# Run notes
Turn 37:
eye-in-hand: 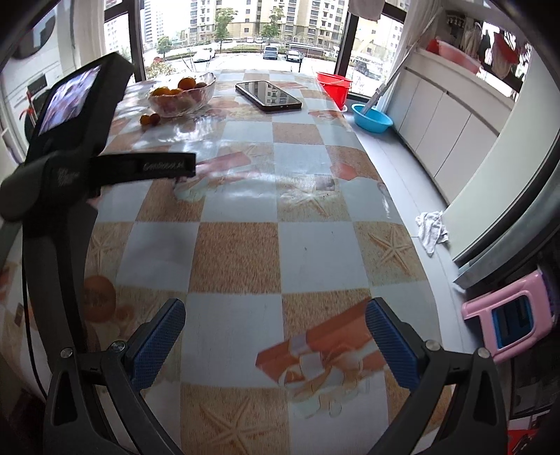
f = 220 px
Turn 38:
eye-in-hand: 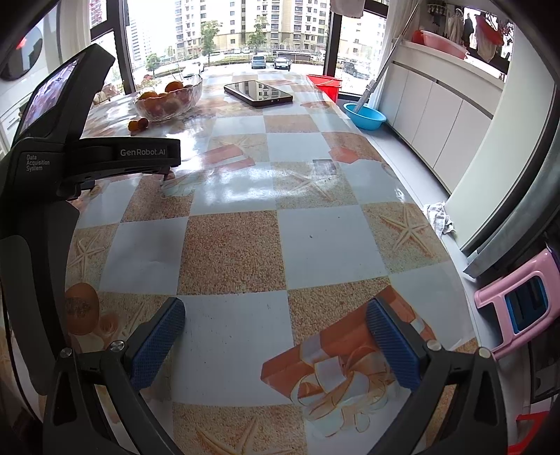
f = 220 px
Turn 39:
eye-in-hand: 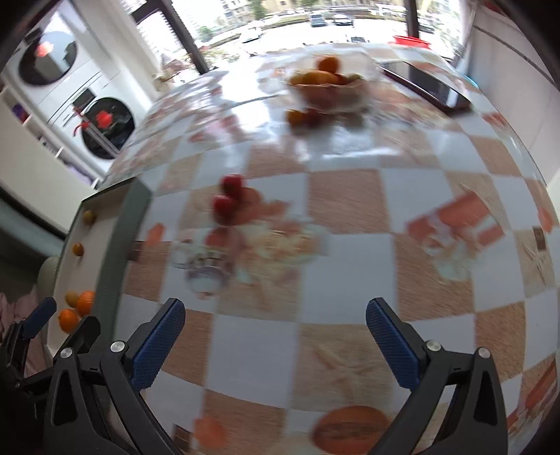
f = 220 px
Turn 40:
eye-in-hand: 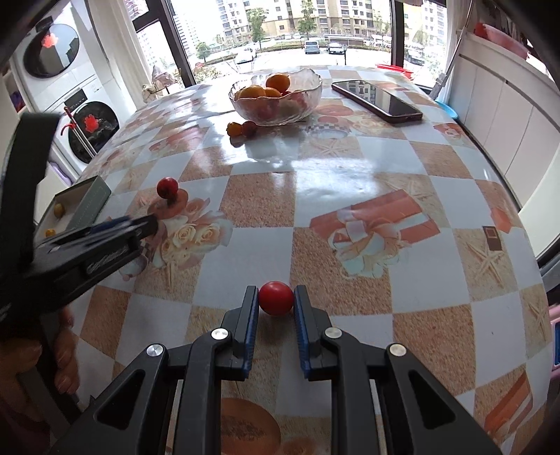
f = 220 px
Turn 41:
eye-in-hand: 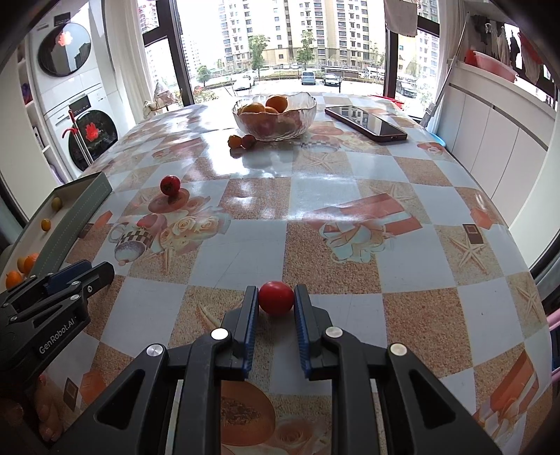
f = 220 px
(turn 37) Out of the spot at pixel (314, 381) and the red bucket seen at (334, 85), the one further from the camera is the red bucket seen at (334, 85).
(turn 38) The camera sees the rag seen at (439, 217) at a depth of 903 mm.
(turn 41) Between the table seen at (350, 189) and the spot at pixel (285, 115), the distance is 129 mm.
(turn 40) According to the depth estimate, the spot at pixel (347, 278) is 131 mm from the camera.
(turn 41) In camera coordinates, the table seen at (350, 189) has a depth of 195 mm.
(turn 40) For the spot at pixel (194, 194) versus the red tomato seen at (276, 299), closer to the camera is the red tomato seen at (276, 299).
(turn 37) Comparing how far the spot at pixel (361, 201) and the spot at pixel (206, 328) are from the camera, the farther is the spot at pixel (361, 201).
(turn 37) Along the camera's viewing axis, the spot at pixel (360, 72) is 1463 mm out.
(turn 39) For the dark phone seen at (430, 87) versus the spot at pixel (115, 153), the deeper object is the spot at pixel (115, 153).
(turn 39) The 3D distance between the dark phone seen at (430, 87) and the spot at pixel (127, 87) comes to 1897 mm.
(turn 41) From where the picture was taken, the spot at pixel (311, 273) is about 141 mm away.
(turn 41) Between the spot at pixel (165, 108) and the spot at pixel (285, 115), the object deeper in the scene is the spot at pixel (165, 108).
